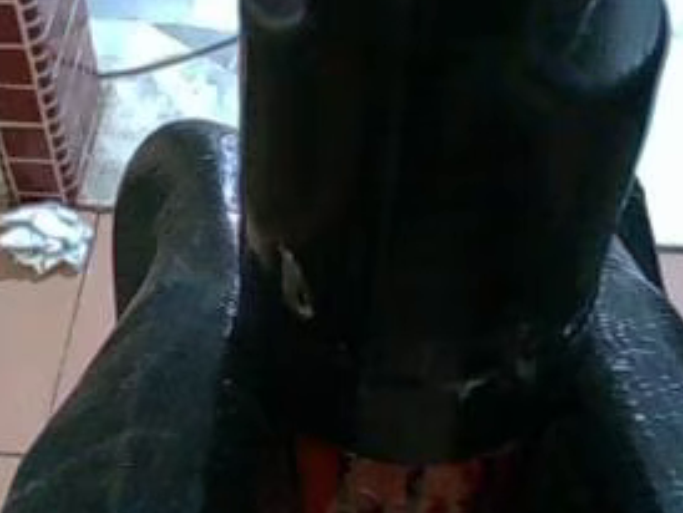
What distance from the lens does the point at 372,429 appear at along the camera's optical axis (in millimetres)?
69

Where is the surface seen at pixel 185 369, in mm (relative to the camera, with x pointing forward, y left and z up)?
(66, 10, -7)

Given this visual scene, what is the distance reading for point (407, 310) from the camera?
6.2 centimetres

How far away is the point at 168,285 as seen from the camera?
0.245 ft

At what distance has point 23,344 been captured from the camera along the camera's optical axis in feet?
3.076

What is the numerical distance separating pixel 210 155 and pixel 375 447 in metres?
0.035

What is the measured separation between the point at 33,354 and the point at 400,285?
3.023ft

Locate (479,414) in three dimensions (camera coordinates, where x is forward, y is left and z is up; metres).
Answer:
(0.069, -0.009, -0.010)

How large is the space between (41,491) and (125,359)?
1.1cm

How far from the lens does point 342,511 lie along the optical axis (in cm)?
7.9

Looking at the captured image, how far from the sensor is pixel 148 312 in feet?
0.237

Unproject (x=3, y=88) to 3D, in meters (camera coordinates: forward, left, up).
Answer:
(0.906, 0.308, 0.152)

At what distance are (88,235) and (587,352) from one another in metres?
0.983

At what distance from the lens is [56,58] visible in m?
0.924

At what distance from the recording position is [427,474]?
0.239 ft

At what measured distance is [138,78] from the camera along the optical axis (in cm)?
116.3
